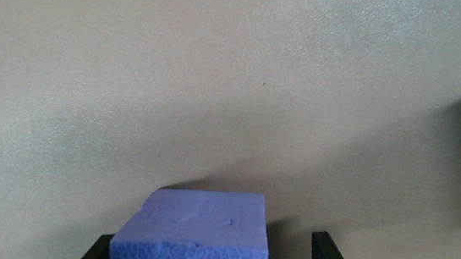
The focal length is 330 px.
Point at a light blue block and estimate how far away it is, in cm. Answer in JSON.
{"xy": [189, 256], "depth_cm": 11.7}
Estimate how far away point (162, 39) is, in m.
0.166
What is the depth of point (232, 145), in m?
0.171
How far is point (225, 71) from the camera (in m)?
0.167
